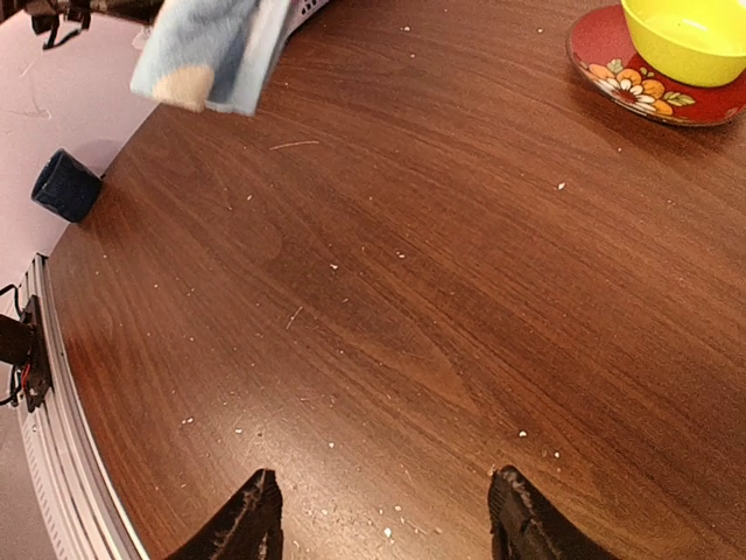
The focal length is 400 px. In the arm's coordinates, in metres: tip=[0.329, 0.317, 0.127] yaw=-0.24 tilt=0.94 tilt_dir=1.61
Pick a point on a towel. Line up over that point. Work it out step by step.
Towel: pixel (211, 53)
Where the gripper would land: (461, 473)
Error right in the image: about -0.085 m
Error up in the image: about 0.201 m
Image right, in the arm's axes = (cos(yaw), sin(yaw)) = (cos(-0.24), sin(-0.24)) = (0.971, -0.238)
Image up, in the arm's axes = (-sin(yaw), cos(yaw)) = (0.238, 0.971)
Move = error right * image right + error up * image up = -0.085 * (0.971, -0.238) + 0.201 * (0.238, 0.971) = (-0.035, 0.215) m
New position = tip + move = (0.329, 0.317) + (-0.035, 0.215) = (0.294, 0.532) m
Distance to move = sqrt((-0.035)^2 + 0.215^2) = 0.218 m
Lined up before moving (within 0.02 m)? 0.218 >= 0.02, so no
